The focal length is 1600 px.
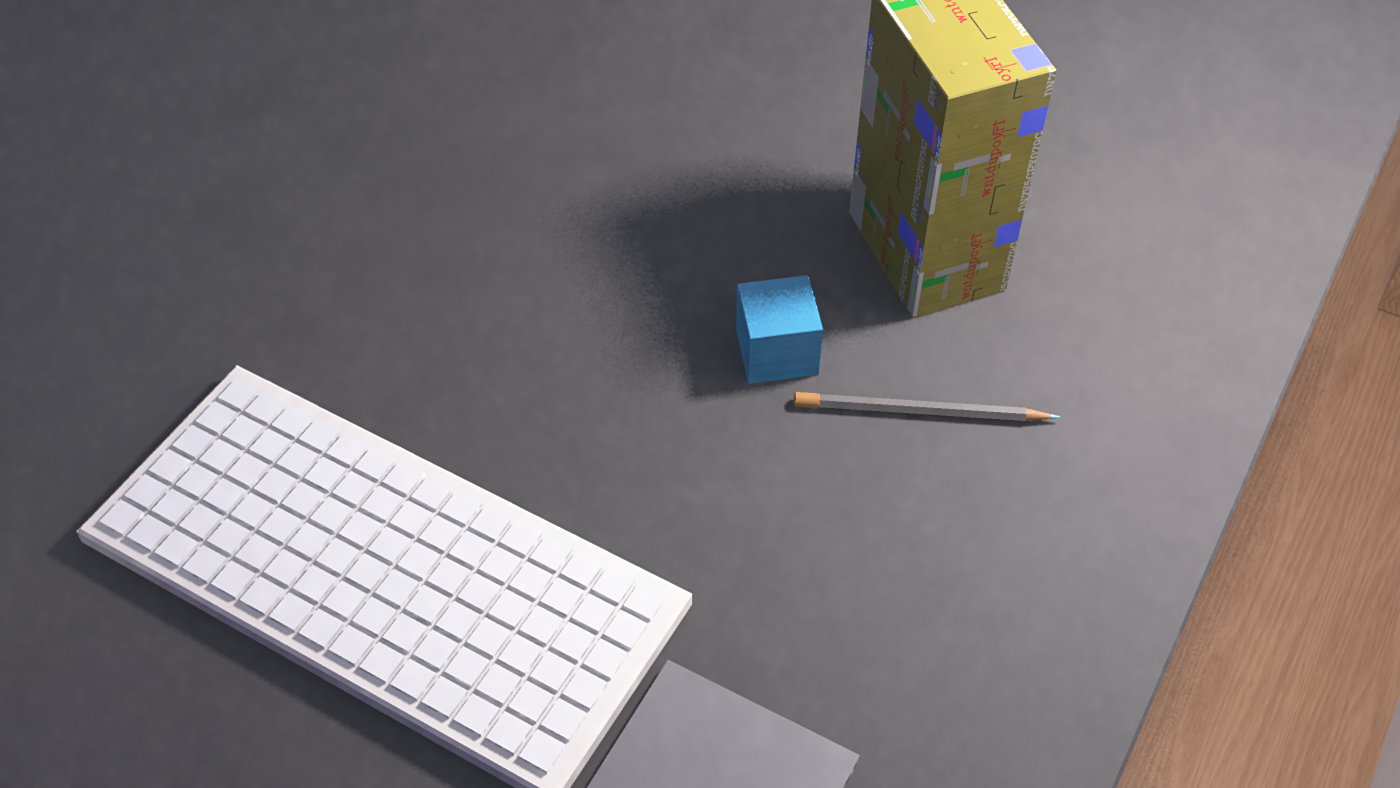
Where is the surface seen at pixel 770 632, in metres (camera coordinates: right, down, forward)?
(0.036, 0.123, 0.822)

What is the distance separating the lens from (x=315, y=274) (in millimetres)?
973

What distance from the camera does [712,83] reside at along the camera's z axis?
107.8 centimetres

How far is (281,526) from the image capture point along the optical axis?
2.761 ft

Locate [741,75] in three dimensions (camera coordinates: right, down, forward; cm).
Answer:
(2.8, -21.5, 108.3)

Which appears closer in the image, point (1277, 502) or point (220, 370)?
point (220, 370)

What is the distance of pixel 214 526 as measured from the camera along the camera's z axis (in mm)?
843

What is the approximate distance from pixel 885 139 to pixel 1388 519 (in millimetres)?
1037

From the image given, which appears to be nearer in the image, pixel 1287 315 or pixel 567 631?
pixel 567 631

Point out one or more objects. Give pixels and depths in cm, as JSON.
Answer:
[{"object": "pencil", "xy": [918, 407], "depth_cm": 90.1}, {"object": "cube", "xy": [778, 329], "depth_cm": 89.2}]

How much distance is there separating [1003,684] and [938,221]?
0.26m

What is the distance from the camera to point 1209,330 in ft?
3.10

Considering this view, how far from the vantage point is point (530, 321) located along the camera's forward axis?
3.116 ft

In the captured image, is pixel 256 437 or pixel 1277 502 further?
pixel 1277 502

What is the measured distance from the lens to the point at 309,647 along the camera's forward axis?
31.55 inches

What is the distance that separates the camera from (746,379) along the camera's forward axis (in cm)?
92.3

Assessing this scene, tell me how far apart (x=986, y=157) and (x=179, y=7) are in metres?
0.60

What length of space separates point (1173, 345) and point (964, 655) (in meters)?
0.25
